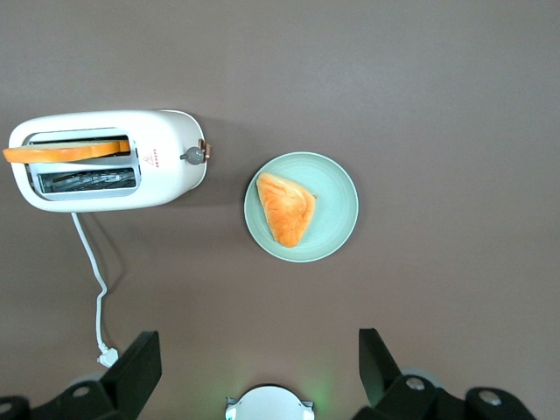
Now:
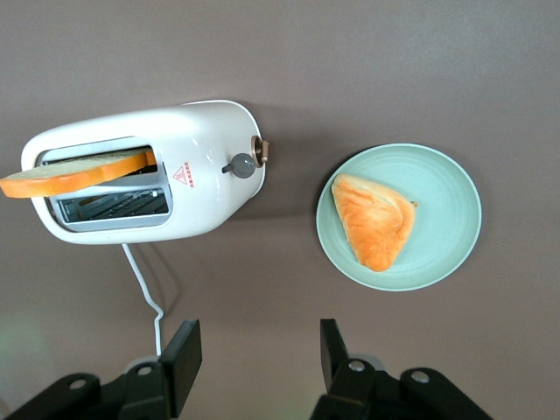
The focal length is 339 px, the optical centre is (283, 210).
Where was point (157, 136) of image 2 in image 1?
[134, 129]
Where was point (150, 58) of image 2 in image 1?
[116, 72]
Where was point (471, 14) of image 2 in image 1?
[350, 72]
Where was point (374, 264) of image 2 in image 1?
[286, 241]
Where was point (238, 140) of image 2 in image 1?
[190, 139]
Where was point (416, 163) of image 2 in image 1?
[316, 167]
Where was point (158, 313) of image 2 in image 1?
[102, 290]
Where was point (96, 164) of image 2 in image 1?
[85, 144]
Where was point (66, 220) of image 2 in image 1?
[43, 191]
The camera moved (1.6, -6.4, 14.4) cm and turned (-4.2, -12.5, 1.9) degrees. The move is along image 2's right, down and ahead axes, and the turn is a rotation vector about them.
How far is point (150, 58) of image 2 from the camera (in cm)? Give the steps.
Same point in image 1: (116, 72)
Lens distortion: small
With the camera's turn undone = (116, 72) rotated by (4.2, 12.5, -1.9) degrees = (192, 59)
Shift in x = 192 − 150 = 42 px
Pixels from centre = 192 − 283 = -91 px
Depth = (focal length × move right − pixels from centre × move ahead) ÷ shift = (339 × 1.6 − (-91) × 14.4) ÷ 42 = (542.4 − (-1310.4)) ÷ 42 = 1852.8 ÷ 42 = 44.1 cm
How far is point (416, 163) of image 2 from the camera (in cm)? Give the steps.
Same point in image 1: (316, 167)
Lens distortion: small
With the camera's turn undone = (316, 167) rotated by (4.2, 12.5, -1.9) degrees = (392, 136)
Shift in y = 136 − 163 = -27 px
Pixels from centre = 136 − 210 = -74 px
Depth = (focal length × move down − pixels from centre × move ahead) ÷ shift = (339 × (-6.4) − (-74) × 14.4) ÷ (-27) = (-2169.6 − (-1065.6)) ÷ (-27) = -1104 ÷ (-27) = 40.9 cm
